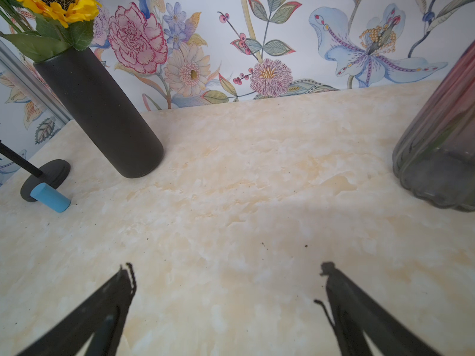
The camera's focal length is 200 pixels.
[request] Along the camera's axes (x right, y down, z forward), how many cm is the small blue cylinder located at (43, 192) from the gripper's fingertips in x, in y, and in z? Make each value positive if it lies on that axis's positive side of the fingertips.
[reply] -34.0, -1.3, 27.1
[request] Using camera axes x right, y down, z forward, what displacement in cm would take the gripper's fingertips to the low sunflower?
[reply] -17.3, -20.5, 11.2
